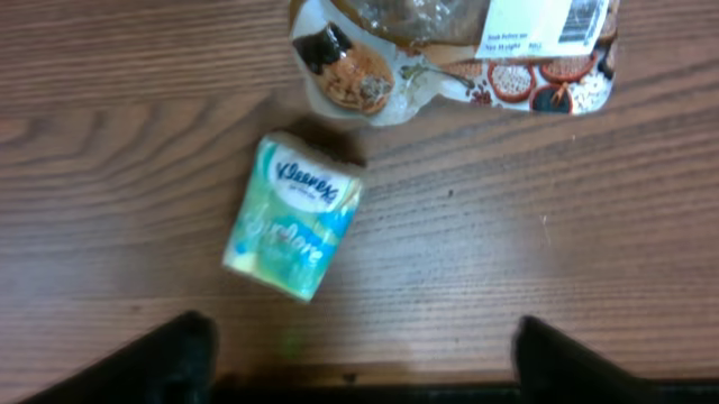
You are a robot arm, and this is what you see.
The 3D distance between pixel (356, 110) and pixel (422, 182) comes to 66 mm.
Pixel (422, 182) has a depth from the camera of 194 mm.
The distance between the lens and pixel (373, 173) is 193 mm.
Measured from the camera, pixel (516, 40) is 135 mm away.
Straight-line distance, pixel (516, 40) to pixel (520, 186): 80 mm.
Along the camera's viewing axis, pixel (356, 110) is 144 mm out.
